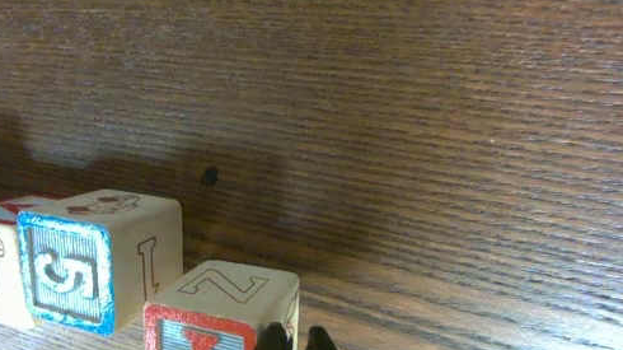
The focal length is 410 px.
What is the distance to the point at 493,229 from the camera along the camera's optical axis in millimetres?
99

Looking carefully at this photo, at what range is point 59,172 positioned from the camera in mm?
134

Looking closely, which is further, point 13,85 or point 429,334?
point 13,85

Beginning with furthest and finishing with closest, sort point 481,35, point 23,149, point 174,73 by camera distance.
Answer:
point 23,149
point 174,73
point 481,35

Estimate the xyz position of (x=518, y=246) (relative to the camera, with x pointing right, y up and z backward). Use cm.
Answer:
(4.9, -1.7, -9.8)

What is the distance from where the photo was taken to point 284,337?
0.083m

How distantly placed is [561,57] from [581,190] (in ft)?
0.095

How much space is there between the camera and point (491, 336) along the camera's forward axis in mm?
103

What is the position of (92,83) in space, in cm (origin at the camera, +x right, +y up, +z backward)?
(-6.7, 2.8, -12.5)

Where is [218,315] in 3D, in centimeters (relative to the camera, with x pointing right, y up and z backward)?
(-2.0, -3.1, -8.8)

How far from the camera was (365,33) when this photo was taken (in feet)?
0.331

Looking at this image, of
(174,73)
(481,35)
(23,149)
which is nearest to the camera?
(481,35)

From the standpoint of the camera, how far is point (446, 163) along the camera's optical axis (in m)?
0.100

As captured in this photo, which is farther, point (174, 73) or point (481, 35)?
point (174, 73)

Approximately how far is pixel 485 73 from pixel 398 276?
5.3 centimetres

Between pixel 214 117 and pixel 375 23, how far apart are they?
4.9 centimetres

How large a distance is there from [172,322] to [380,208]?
57mm

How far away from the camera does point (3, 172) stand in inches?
5.57

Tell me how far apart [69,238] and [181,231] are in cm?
3.2

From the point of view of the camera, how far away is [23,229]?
101mm

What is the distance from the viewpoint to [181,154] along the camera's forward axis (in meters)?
0.120

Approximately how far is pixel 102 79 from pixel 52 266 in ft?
0.187

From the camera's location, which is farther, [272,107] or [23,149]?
[23,149]
